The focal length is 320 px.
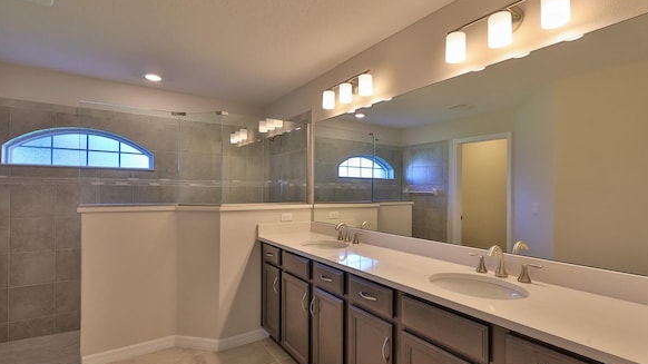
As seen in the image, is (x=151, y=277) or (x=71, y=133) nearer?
(x=151, y=277)

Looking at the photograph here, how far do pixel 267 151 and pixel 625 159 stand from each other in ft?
9.52

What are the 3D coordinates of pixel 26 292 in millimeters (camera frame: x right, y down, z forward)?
(-2735, 1016, 2997)

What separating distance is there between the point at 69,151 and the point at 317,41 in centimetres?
268

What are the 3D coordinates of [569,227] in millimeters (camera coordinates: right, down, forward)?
(1110, 206, 1388)

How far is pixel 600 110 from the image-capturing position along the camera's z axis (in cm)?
127

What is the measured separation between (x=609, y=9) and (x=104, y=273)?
3.50 m

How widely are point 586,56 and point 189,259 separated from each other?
2963 millimetres

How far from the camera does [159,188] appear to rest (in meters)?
3.05

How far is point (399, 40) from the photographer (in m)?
2.29

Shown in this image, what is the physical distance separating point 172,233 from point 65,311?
1.47 m

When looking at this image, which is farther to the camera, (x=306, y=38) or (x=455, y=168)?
(x=306, y=38)

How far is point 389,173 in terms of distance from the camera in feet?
8.18

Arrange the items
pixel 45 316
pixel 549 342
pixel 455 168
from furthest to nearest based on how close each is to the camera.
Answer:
pixel 45 316 → pixel 455 168 → pixel 549 342

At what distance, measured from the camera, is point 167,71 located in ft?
10.2

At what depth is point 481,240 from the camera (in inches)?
68.6

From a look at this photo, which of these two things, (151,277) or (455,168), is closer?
(455,168)

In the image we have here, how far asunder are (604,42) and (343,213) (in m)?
2.11

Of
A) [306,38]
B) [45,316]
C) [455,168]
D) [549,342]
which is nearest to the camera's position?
[549,342]

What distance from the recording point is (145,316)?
269cm

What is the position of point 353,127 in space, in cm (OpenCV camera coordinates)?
(26, -48, 281)

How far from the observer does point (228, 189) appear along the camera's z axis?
3.07 meters

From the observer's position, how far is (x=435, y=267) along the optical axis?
67.9 inches
